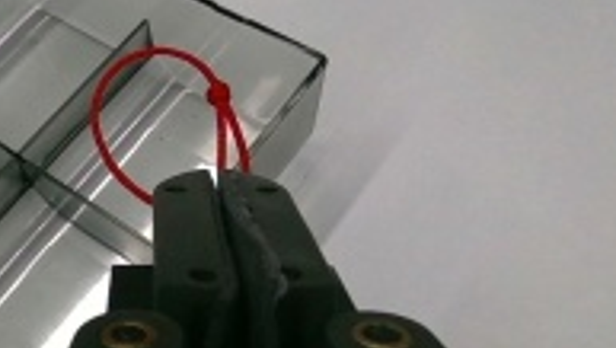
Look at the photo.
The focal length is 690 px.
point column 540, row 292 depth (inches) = 8.1
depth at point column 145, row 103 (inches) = 8.9
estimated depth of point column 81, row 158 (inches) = 8.3
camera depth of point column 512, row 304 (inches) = 8.0
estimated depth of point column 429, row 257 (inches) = 8.2
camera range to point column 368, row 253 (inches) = 8.1
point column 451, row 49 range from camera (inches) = 9.8
